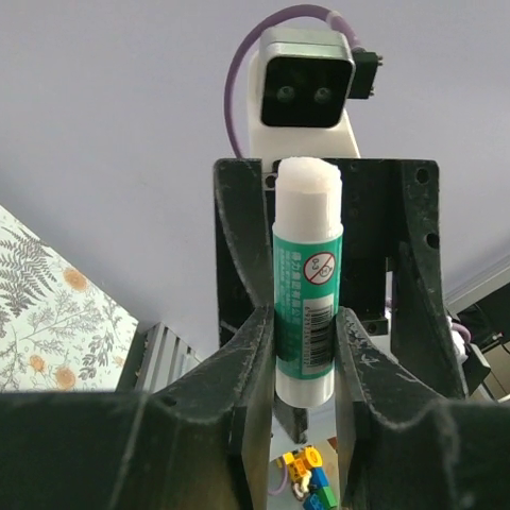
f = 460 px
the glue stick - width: 0.018 metres
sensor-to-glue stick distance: 0.114 metres
